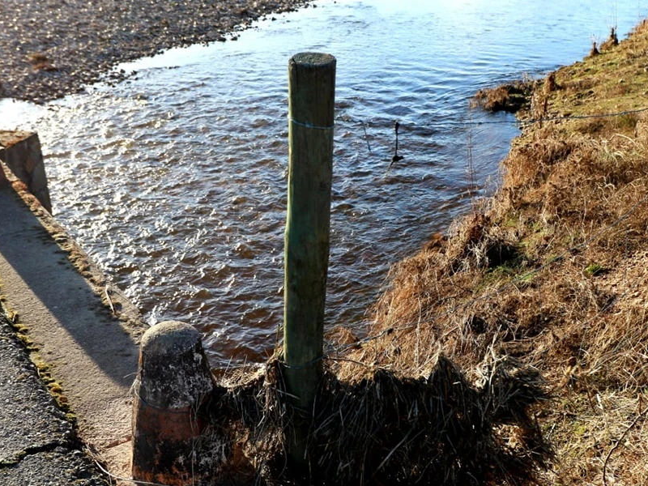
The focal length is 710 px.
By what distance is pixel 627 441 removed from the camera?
3.59 metres

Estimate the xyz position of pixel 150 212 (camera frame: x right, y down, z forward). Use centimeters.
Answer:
(-220, -39, 905)

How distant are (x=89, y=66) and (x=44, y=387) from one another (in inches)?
496

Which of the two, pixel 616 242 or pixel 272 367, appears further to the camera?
pixel 616 242

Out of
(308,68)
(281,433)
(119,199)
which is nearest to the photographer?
(308,68)

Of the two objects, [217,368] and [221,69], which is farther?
[221,69]

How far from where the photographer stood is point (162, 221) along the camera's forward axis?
8813mm

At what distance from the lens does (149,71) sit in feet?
50.5

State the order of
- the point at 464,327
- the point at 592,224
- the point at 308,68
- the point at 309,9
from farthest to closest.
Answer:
the point at 309,9, the point at 592,224, the point at 464,327, the point at 308,68

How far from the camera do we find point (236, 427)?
340 centimetres

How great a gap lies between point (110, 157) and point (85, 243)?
9.08 ft

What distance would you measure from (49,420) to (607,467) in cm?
299

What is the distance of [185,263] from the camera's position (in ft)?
25.9

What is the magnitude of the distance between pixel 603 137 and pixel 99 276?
19.4 ft

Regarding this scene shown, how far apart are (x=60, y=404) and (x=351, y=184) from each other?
6359 mm

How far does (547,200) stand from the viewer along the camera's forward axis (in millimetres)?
6972

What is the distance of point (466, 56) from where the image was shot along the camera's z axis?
16340mm

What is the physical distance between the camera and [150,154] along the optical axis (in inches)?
429

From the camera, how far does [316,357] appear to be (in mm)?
3340

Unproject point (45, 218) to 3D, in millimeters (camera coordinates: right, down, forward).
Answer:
(-2473, -220, 6376)

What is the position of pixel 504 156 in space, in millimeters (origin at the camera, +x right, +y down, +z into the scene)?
(2644, -1265, 10340)

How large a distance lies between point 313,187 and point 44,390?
2250mm
